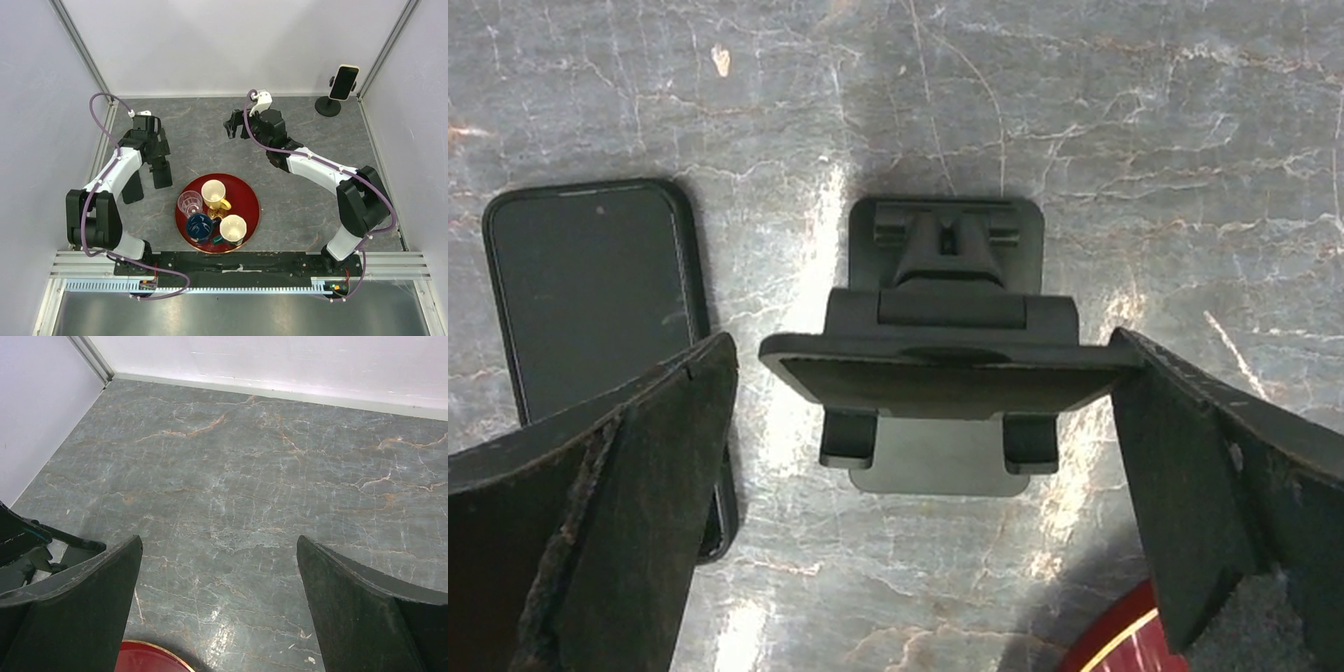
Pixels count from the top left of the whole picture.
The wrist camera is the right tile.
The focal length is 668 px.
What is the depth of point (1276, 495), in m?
0.08
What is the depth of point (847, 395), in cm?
14.5
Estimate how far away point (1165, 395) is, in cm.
11.3
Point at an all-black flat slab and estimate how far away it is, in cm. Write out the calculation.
Location: (587, 282)
Endpoints: (496, 310), (702, 274)
Span in pixels = sqrt((702 - 496)**2 + (310 - 274)**2) = 209 px
Physical span ~ 7.8 cm
Depth = focal length * physical span / span in pixels = 668 * 7.8 / 209 = 24.9 cm
